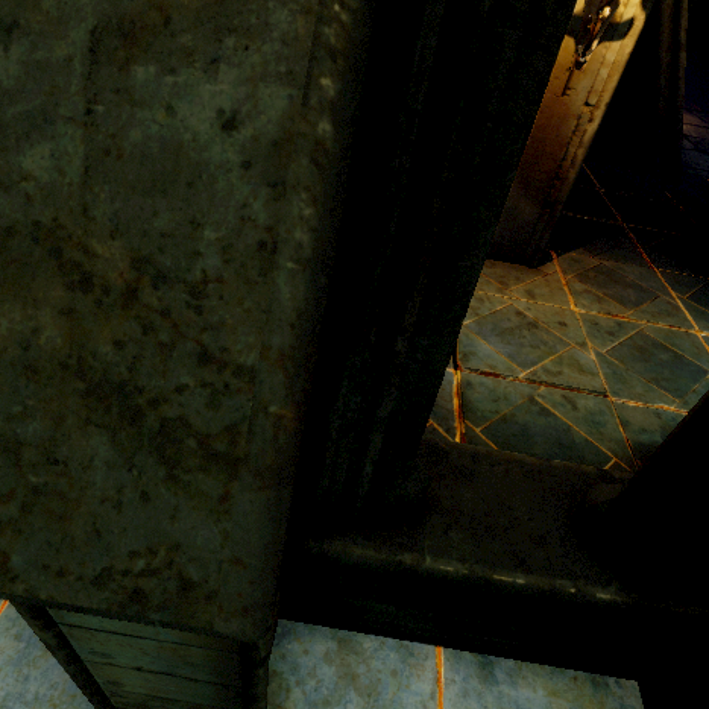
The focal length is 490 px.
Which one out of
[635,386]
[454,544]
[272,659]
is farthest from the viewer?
[635,386]

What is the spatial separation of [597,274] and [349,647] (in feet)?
13.3

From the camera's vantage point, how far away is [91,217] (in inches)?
25.4

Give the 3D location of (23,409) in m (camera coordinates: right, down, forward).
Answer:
(-0.45, 0.07, 0.66)

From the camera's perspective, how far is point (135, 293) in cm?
65

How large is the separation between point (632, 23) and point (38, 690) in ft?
17.3

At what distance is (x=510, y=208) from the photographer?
439cm

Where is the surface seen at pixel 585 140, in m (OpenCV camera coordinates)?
(1.86, -1.72, 3.94)

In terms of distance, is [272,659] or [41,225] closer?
[41,225]

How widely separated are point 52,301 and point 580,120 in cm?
429

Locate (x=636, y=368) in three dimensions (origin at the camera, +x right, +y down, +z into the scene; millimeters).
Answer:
(2173, 110, 3709)

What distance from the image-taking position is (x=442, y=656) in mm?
2516

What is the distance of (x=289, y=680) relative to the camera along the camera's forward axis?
2.34 m

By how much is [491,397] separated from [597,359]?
112 centimetres

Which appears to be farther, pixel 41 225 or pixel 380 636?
pixel 380 636

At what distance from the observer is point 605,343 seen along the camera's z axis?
3901mm

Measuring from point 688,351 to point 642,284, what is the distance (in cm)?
100

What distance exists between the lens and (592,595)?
197 cm

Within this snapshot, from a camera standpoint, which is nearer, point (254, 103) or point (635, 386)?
point (254, 103)

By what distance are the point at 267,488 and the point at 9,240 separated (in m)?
0.47

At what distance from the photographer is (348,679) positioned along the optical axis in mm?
2381

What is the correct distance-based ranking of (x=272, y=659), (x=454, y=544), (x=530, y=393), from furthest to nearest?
1. (x=530, y=393)
2. (x=272, y=659)
3. (x=454, y=544)

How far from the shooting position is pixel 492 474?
2371 mm
